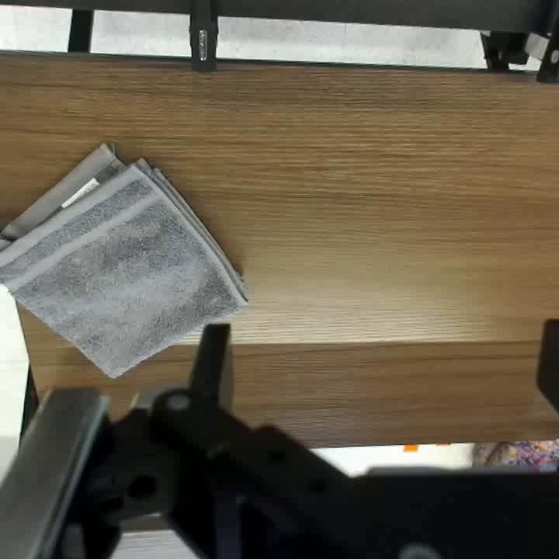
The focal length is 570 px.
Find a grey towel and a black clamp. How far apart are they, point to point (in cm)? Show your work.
Grey towel: pixel (128, 272), depth ~ 50.8 cm
Black clamp: pixel (203, 35), depth ~ 40.3 cm
Gap across the image ~ 18.6 cm
Depth gap = 50.8 - 40.3 = 10.5 cm
Straight-line distance = sqrt(gap across the image**2 + depth gap**2) = sqrt(18.6**2 + 10.5**2) = 21.4 cm
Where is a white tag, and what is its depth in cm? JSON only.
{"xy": [81, 192], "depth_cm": 47.9}
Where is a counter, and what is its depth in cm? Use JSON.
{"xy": [416, 201], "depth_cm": 51.1}
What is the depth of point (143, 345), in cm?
54.0
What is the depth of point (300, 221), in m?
0.513
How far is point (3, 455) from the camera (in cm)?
159.0
